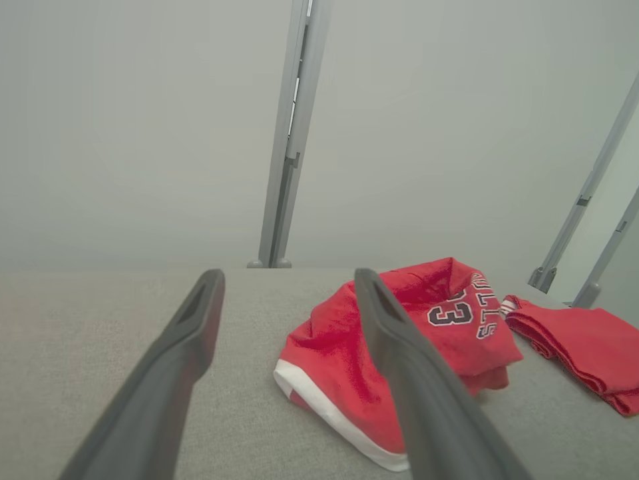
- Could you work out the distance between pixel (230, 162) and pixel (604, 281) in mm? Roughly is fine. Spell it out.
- One thousand one hundred eighty-four millimetres
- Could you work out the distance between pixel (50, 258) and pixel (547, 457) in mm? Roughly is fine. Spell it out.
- Eight hundred nine millimetres
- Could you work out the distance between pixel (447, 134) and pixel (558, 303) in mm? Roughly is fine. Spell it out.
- Four hundred fifty-one millimetres
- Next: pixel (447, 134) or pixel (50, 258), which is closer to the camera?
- Pixel (50, 258)
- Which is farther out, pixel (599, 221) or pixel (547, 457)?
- Pixel (599, 221)
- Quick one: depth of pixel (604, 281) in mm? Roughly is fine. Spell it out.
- One thousand seventy-four millimetres
